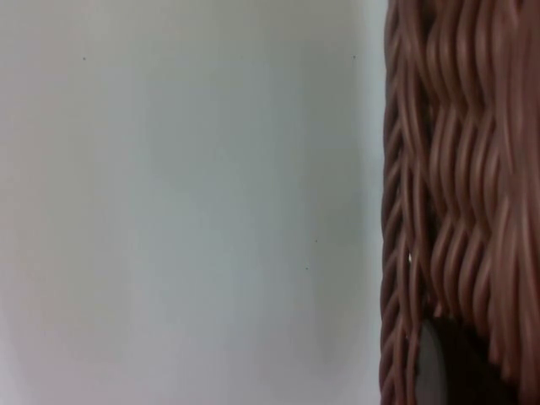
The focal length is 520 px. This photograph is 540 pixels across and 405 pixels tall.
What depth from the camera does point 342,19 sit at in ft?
1.00

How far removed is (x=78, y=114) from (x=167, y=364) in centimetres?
13.4

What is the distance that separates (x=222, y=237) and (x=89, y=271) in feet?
0.23

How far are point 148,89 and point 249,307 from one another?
131 mm

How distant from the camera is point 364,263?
0.34m

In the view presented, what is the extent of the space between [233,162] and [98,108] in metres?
0.07

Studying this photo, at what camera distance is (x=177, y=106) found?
0.26 meters

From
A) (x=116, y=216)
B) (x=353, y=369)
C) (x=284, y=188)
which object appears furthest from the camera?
(x=353, y=369)

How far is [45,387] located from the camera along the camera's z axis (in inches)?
9.56

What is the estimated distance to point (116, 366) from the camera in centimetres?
26.0

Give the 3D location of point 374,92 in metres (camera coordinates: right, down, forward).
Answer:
(0.063, -0.074, 0.322)

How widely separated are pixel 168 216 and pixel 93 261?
4.2 centimetres

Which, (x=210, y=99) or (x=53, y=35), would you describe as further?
(x=210, y=99)

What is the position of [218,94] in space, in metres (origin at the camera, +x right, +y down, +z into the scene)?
(-0.028, -0.061, 0.269)

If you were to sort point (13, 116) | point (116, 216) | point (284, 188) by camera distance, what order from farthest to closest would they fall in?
1. point (284, 188)
2. point (116, 216)
3. point (13, 116)

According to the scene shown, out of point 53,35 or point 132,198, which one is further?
point 132,198

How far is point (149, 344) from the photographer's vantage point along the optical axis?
26.7cm

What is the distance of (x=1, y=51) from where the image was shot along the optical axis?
0.712ft

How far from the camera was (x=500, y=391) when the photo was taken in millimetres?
109

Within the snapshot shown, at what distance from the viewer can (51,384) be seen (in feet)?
0.80

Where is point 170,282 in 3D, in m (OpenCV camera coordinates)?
(-0.053, 0.037, 0.268)

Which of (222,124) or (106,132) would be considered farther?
(222,124)

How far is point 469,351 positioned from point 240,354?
0.19 metres
